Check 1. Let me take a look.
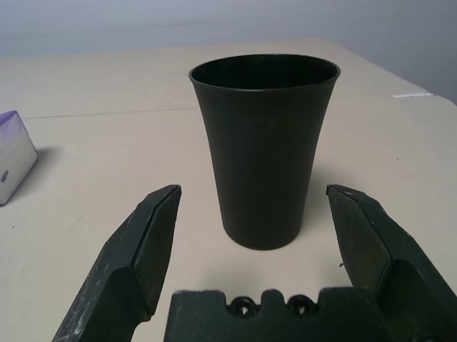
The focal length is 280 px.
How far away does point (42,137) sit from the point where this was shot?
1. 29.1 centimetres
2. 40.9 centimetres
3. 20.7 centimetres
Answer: 2. 40.9 centimetres
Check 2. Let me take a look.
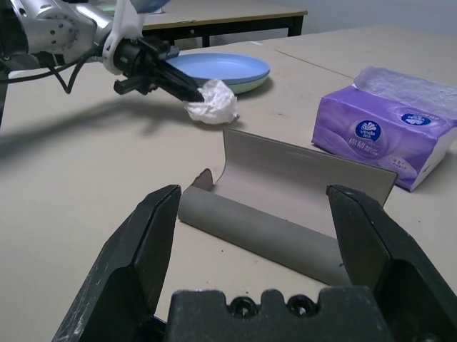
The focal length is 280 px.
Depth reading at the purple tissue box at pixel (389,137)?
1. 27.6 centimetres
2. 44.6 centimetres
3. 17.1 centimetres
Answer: 1. 27.6 centimetres
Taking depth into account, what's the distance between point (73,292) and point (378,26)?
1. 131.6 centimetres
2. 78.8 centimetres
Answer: 1. 131.6 centimetres
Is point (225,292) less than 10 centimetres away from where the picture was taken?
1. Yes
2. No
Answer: 2. No
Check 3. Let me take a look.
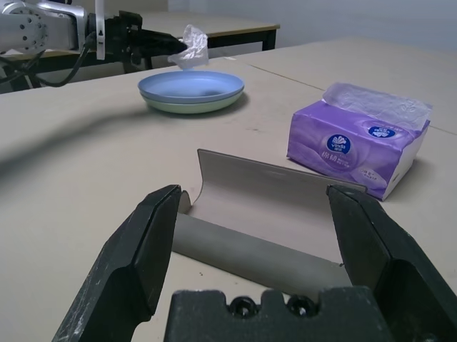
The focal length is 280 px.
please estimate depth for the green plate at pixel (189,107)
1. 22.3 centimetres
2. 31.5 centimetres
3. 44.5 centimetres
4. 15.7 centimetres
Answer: 3. 44.5 centimetres
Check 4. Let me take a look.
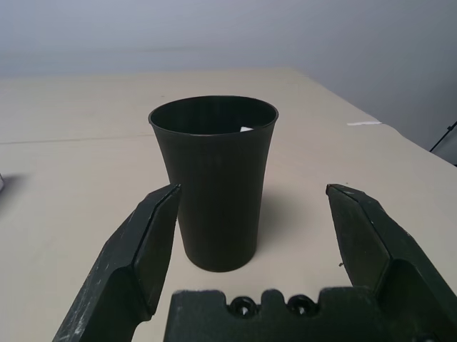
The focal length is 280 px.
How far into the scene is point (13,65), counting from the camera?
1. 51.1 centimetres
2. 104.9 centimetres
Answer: 2. 104.9 centimetres
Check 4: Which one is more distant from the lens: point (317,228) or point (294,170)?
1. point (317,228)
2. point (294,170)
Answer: 2. point (294,170)
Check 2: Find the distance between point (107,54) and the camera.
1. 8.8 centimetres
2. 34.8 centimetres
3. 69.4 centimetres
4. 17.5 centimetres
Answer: 2. 34.8 centimetres
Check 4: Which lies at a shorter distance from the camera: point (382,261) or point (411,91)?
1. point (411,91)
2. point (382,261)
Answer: 2. point (382,261)
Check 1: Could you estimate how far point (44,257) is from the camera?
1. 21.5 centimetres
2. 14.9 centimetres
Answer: 1. 21.5 centimetres
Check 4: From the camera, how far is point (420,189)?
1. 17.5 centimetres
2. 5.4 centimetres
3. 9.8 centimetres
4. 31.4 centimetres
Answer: 4. 31.4 centimetres
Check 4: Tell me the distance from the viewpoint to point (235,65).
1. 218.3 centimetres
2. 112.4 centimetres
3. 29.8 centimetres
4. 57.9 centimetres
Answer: 2. 112.4 centimetres
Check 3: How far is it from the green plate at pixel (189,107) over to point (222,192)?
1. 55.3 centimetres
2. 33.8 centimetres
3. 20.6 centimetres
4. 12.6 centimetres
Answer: 3. 20.6 centimetres
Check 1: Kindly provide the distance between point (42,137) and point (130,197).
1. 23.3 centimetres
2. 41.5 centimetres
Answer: 1. 23.3 centimetres
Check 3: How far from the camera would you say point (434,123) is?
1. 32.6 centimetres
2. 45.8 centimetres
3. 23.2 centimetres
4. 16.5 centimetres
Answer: 2. 45.8 centimetres
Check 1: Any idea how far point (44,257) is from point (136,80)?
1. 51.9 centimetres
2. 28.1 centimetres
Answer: 1. 51.9 centimetres
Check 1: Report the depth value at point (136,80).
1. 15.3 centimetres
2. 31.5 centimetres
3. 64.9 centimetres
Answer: 3. 64.9 centimetres
